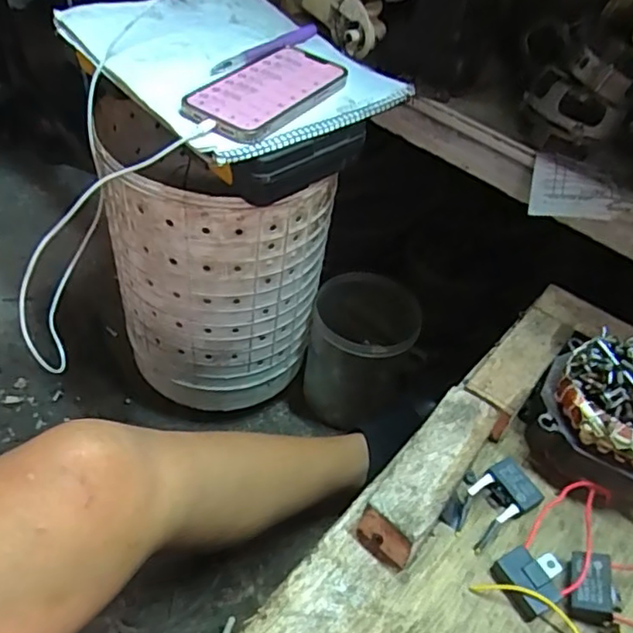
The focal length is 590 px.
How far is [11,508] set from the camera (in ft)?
1.214

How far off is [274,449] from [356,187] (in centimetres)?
37.4

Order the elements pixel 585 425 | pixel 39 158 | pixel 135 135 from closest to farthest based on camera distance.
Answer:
pixel 585 425, pixel 135 135, pixel 39 158

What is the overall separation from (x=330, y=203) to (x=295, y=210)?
0.072 m

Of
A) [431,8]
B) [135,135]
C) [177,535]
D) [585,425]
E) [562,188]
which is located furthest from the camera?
[135,135]

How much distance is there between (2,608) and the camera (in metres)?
0.357

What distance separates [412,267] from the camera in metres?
0.786

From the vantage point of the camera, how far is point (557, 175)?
0.541m

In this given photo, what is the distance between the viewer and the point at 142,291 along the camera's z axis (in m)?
0.653

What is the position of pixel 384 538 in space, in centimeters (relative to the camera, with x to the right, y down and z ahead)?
(4.3, 13.9, 37.0)

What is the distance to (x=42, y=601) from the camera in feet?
1.214

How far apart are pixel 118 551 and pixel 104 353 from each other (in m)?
0.507

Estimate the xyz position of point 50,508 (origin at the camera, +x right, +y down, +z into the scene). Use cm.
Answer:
(-17.0, 12.3, 37.8)

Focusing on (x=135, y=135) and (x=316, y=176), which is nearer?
(x=316, y=176)

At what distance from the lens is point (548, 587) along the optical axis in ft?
1.183

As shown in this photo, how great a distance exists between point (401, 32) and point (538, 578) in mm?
527

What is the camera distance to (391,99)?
553 millimetres

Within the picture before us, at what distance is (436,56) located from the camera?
620mm

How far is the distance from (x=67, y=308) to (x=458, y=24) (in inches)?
25.72

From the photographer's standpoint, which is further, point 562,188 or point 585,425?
point 562,188

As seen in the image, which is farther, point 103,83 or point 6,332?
point 6,332

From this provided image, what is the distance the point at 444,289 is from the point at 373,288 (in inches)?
3.67

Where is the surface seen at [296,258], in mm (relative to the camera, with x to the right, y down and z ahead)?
(-21, -61, 623)
